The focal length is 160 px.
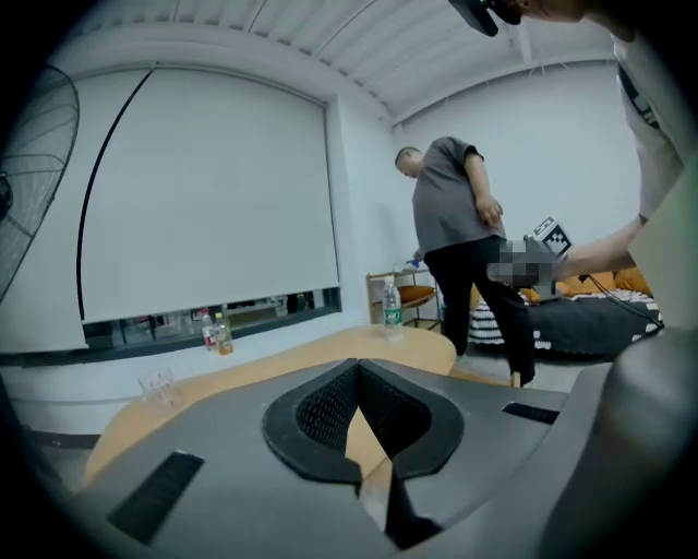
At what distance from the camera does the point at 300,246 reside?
3.723ft

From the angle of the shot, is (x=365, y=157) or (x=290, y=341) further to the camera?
(x=365, y=157)

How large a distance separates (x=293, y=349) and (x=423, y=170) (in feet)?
3.590

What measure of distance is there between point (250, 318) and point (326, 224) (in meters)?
0.936

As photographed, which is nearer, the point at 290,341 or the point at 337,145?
the point at 290,341

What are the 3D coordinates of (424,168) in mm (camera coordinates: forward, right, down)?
(774, 408, -613)

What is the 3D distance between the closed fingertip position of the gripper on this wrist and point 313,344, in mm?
573

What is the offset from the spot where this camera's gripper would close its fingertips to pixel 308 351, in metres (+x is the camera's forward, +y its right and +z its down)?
(0.454, -0.167, 0.213)

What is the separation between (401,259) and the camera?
1.606m

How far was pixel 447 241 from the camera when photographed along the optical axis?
0.685 metres

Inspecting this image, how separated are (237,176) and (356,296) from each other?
3.871 feet

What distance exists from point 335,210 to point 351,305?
31.51 inches

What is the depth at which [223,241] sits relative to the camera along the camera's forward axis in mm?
796

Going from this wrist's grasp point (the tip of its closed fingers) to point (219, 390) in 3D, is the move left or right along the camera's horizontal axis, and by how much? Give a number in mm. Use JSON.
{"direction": "left", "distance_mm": 353}

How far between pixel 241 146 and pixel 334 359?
1400 mm

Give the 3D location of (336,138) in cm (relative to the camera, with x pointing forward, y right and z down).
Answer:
(122.8, -13.8, -127.9)

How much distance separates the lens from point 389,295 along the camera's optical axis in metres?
0.556

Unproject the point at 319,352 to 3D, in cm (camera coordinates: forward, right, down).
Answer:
(54.9, -11.5, 26.1)

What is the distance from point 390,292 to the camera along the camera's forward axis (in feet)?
1.828

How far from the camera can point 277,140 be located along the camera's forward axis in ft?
3.268

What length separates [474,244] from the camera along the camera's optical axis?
0.600 metres

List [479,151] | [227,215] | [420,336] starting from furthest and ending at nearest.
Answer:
1. [479,151]
2. [227,215]
3. [420,336]

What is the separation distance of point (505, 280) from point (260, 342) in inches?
43.04

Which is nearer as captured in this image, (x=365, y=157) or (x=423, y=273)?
(x=365, y=157)

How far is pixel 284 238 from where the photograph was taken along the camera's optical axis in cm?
105.5

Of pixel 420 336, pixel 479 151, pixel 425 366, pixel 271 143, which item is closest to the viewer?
pixel 425 366

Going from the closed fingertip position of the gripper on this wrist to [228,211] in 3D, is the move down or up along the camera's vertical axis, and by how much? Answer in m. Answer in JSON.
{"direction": "up", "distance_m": 0.456}
